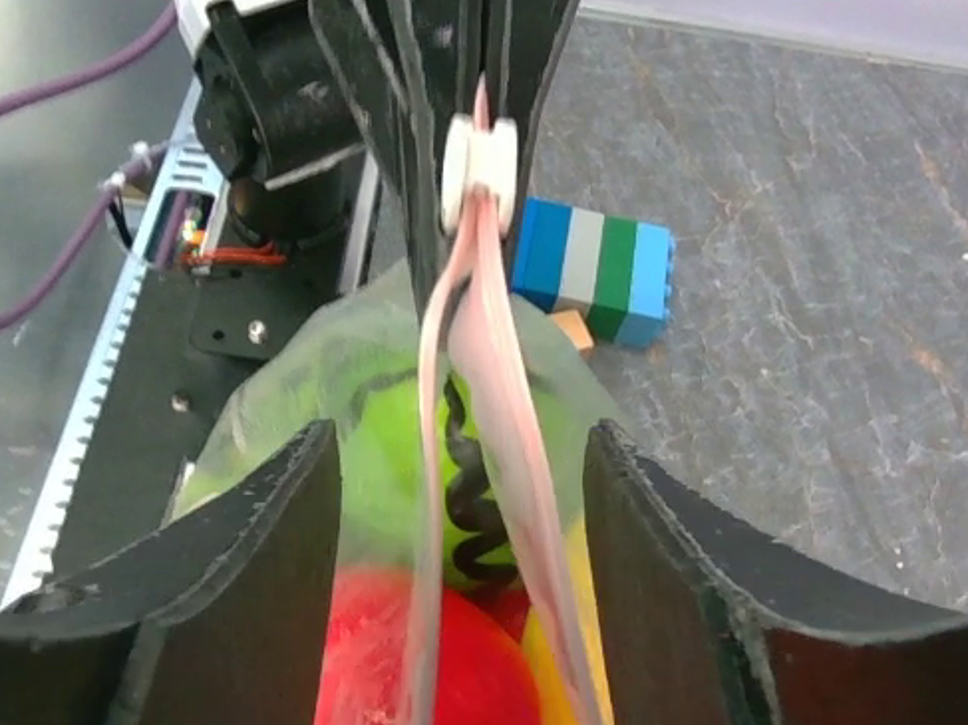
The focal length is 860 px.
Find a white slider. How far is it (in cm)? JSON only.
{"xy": [484, 151], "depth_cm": 13.0}
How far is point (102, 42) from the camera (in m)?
0.557
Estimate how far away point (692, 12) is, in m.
0.674
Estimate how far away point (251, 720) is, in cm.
8.6
